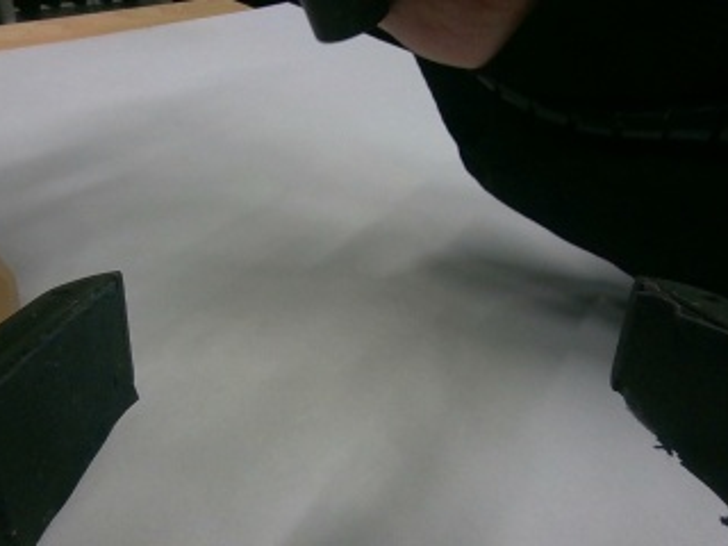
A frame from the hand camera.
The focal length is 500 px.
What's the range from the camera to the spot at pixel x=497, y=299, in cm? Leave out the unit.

25.4

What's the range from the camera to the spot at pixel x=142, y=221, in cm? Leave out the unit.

23.5

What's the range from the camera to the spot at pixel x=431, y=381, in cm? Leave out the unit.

20.5

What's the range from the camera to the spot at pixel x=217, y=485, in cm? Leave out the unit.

15.2

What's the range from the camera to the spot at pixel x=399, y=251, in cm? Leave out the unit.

26.4

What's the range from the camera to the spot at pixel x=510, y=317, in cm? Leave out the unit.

24.6

